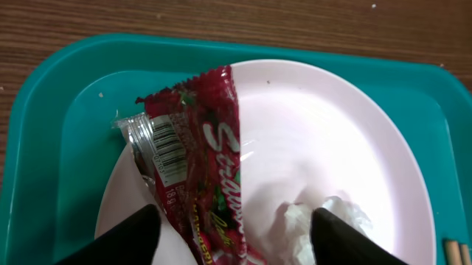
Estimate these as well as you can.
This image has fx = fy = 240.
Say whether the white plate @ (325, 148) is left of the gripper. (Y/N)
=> N
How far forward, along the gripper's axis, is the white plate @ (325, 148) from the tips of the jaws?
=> 0.067 metres
